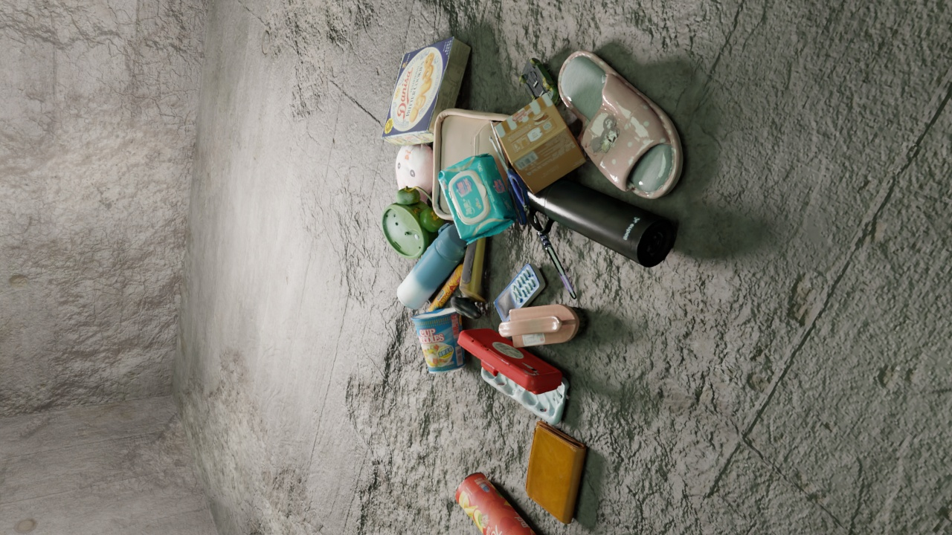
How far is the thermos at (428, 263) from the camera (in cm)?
131.1
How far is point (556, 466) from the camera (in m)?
1.067
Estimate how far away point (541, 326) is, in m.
1.024
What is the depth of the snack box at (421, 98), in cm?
128.3
